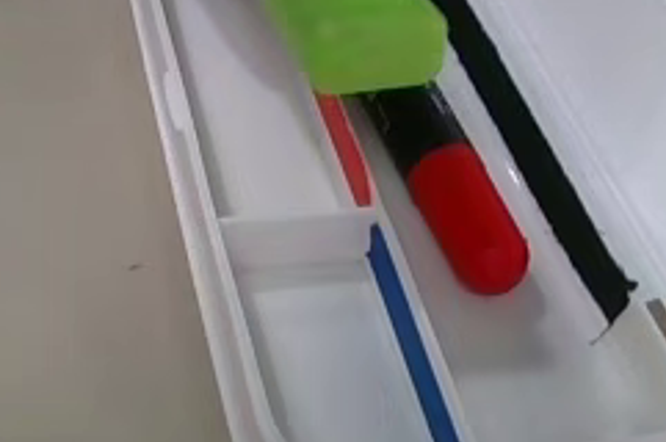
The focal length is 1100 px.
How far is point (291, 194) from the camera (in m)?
0.26
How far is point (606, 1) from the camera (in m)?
0.27
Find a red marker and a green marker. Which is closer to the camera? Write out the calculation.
Red marker: at (468, 219), depth ~ 23.3 cm
Green marker: at (352, 17), depth ~ 21.0 cm
Compare the depths: 21.0 < 23.3
Answer: green marker
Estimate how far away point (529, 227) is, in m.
0.25
